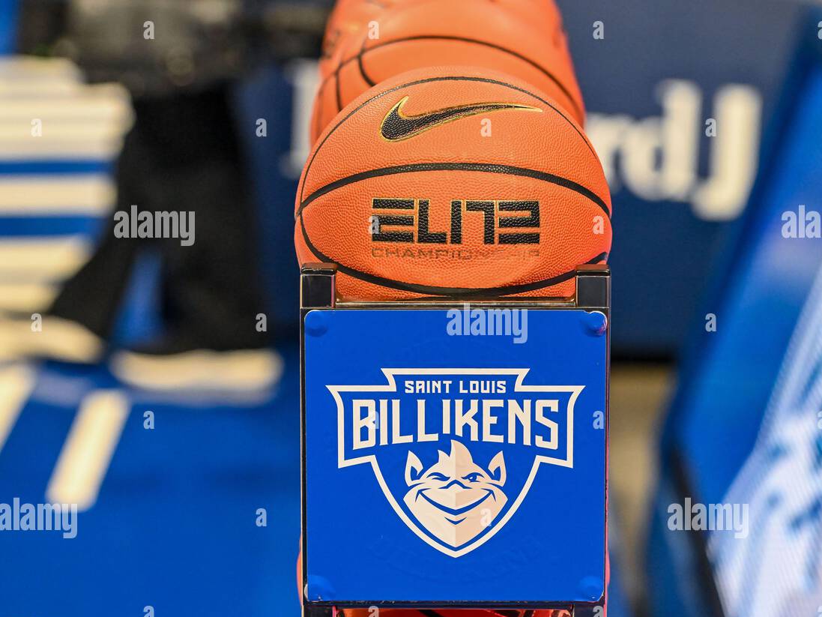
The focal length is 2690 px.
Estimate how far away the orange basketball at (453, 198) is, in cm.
191.3
